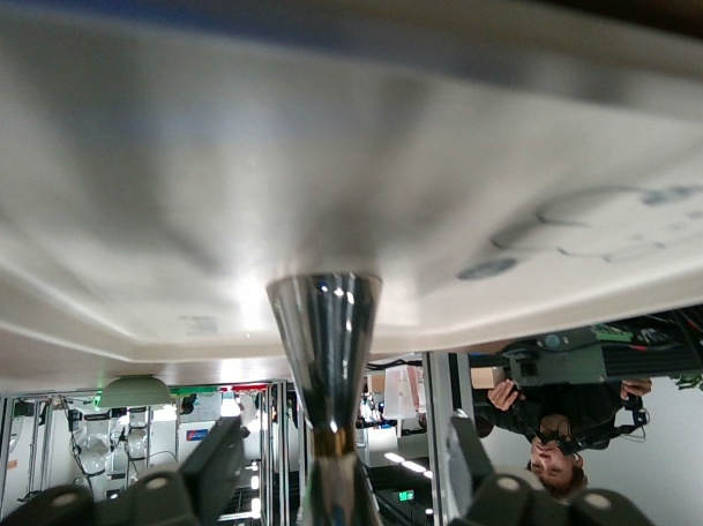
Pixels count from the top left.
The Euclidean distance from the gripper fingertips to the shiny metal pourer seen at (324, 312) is 2 in.
